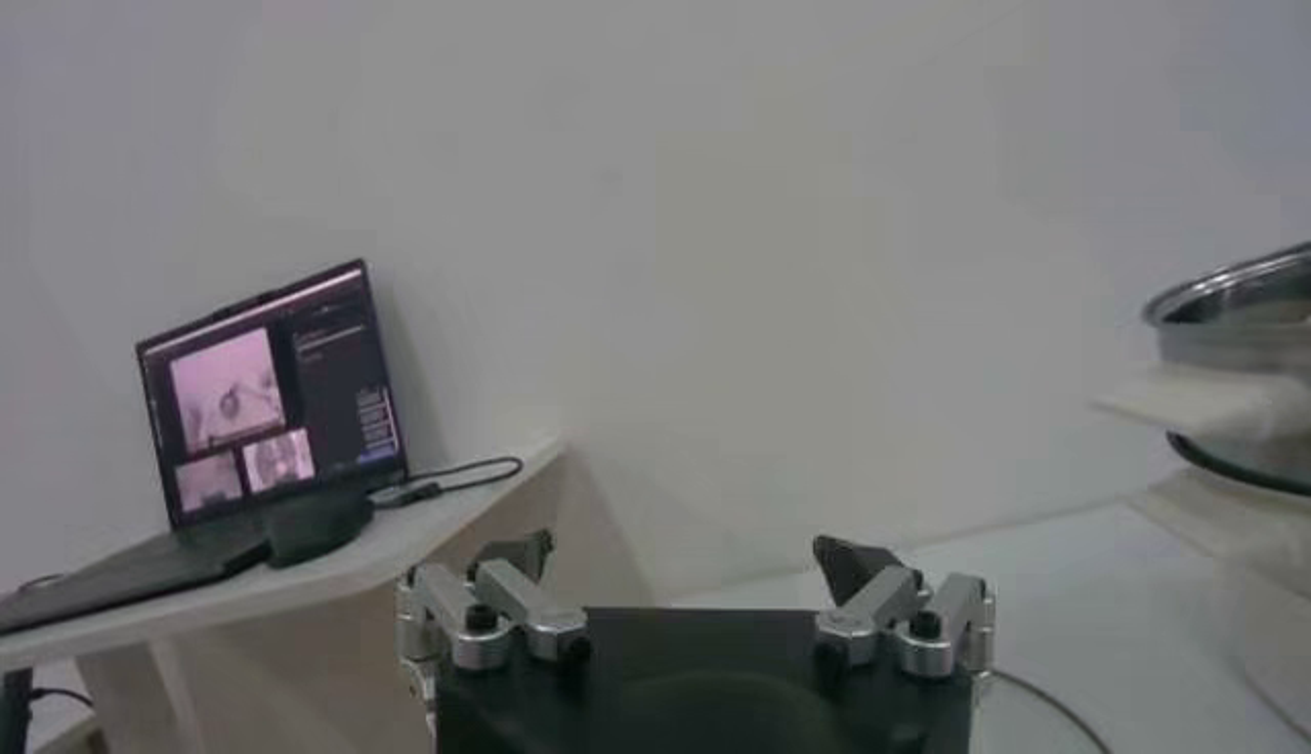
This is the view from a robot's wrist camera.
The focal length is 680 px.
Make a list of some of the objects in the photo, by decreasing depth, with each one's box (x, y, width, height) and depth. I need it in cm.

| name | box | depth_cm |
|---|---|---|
| black laptop | [0, 260, 408, 375] | 79.2 |
| black cable | [371, 457, 153, 51] | 63.4 |
| black cable | [1168, 432, 143, 64] | 35.0 |

